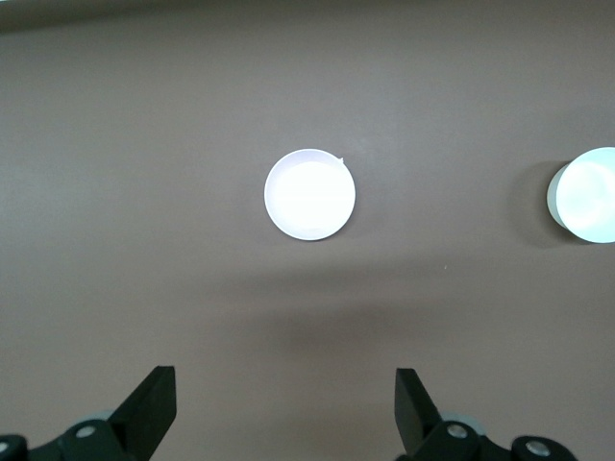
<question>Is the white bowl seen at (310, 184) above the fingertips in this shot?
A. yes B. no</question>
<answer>A</answer>
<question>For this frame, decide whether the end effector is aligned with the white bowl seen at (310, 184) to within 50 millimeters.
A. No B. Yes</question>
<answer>A</answer>
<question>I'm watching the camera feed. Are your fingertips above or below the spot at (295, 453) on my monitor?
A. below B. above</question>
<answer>B</answer>
